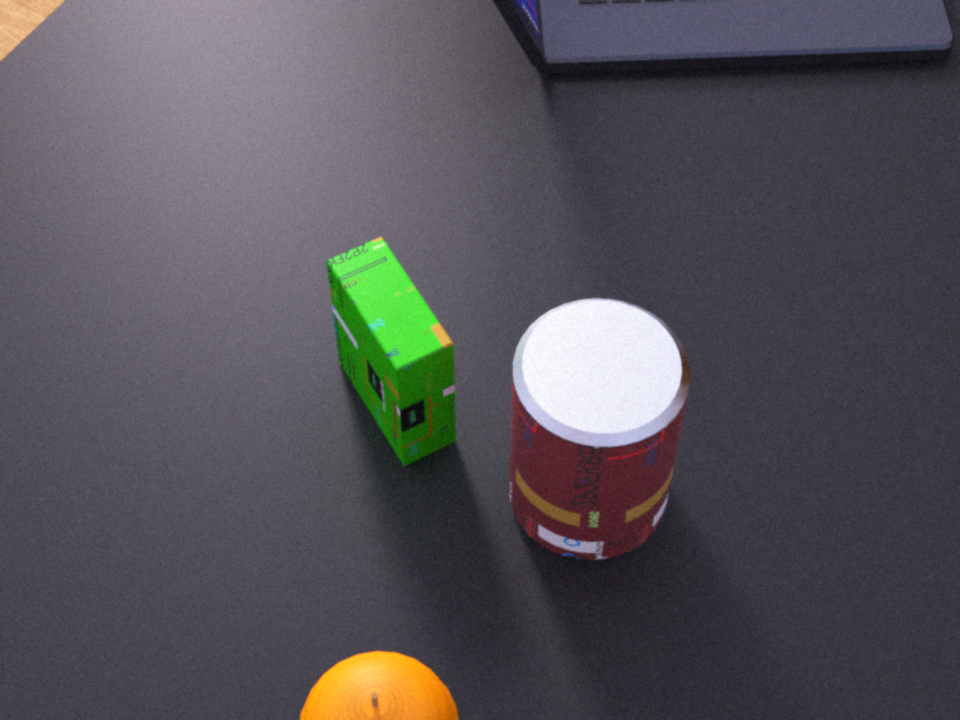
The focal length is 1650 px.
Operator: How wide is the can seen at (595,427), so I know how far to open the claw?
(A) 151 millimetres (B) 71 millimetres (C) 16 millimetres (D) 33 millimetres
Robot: B
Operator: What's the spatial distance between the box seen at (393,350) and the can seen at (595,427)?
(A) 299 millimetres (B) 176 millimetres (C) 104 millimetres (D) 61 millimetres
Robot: C
